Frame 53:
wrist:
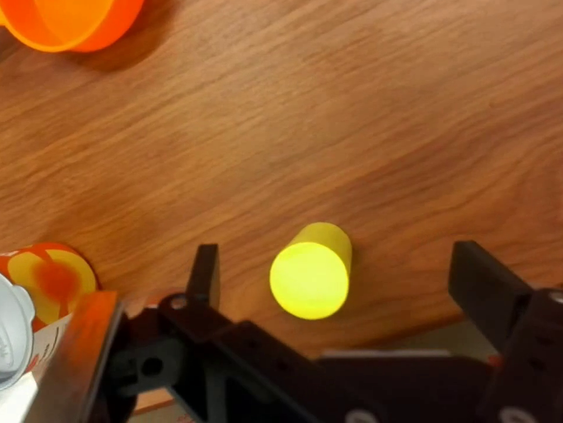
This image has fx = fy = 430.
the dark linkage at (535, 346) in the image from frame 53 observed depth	4 inches
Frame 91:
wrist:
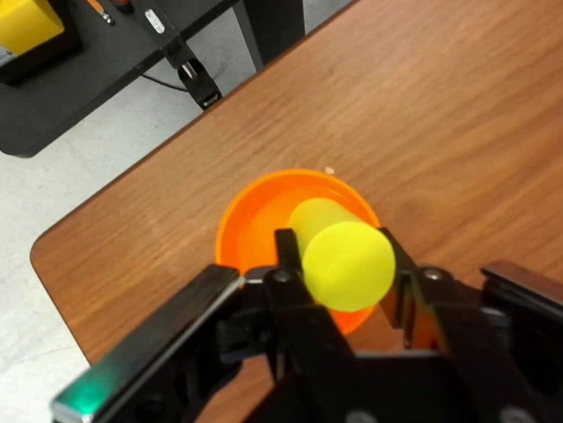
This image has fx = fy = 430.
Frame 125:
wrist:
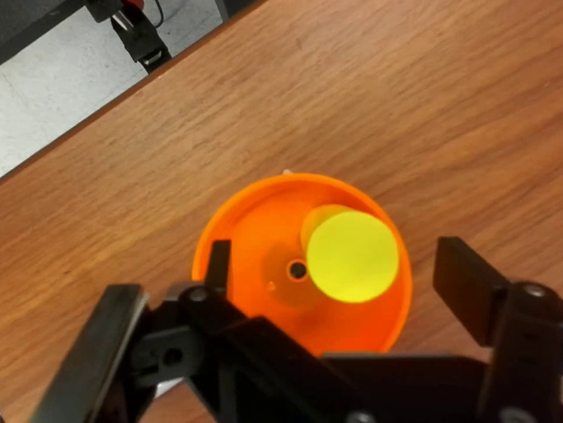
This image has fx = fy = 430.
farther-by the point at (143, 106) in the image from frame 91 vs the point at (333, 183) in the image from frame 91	32 inches
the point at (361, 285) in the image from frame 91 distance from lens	5 inches
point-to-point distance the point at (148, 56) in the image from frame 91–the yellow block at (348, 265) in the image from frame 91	10 inches
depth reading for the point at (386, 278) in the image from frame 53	9 inches
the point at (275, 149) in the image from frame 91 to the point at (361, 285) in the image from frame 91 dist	5 inches
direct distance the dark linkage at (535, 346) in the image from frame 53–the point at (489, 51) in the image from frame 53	6 inches
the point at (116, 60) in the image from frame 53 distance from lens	9 inches
